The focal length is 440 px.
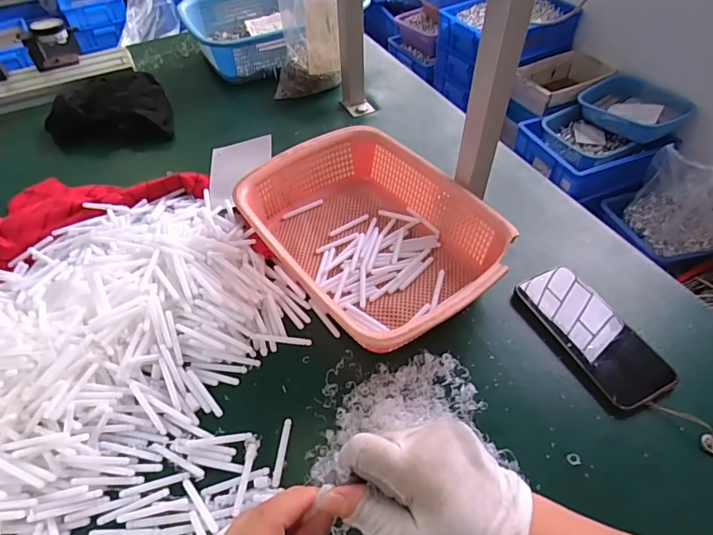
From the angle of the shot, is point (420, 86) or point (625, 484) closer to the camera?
point (625, 484)

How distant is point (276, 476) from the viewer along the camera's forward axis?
388 mm

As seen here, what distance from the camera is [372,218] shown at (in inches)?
22.89

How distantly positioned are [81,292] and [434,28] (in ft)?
5.207

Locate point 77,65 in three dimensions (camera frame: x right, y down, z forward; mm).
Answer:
(-516, -373, 823)

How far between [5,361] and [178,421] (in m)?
0.163

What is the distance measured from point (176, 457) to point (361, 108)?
23.08 inches

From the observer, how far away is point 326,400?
43.1 centimetres

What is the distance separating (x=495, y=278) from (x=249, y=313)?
258 mm

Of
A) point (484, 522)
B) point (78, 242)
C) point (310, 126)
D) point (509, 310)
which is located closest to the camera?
point (484, 522)

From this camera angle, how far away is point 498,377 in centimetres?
44.1

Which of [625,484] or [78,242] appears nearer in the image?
[625,484]

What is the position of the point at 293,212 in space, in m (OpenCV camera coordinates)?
(-0.083, -0.073, 0.586)

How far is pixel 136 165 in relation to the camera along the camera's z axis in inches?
28.22

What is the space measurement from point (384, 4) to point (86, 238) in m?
1.754

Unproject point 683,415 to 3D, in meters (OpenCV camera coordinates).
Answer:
(0.299, 0.135, 0.406)

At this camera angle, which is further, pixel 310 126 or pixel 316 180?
pixel 310 126

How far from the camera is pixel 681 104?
1197 millimetres

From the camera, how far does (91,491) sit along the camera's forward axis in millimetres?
378

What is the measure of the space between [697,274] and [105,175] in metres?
1.408

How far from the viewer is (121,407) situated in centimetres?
42.1

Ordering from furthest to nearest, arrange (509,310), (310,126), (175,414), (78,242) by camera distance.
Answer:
(310,126) > (78,242) > (509,310) > (175,414)

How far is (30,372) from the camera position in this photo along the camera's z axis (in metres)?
0.404
